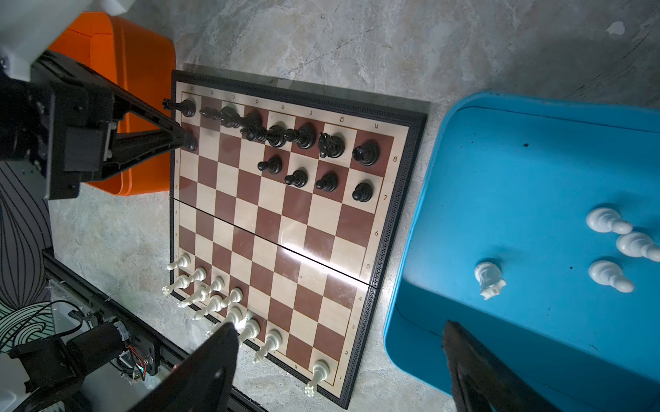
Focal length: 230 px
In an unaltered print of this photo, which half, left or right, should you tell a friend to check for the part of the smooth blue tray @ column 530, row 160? right
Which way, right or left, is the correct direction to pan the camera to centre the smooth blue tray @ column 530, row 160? right
